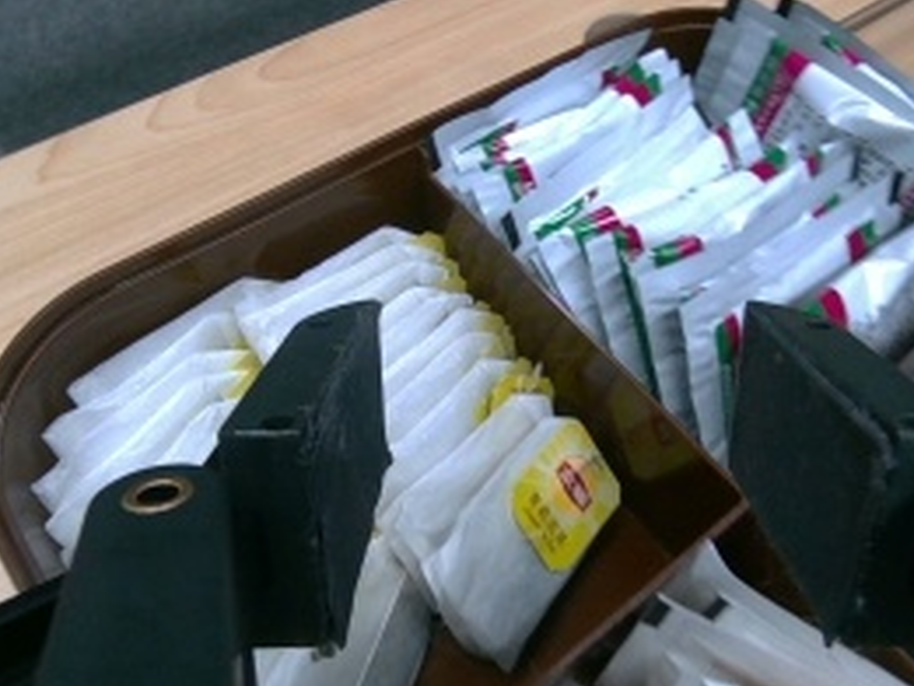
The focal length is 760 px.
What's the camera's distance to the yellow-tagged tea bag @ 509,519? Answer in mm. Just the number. 183
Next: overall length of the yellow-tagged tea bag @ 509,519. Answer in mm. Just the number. 59
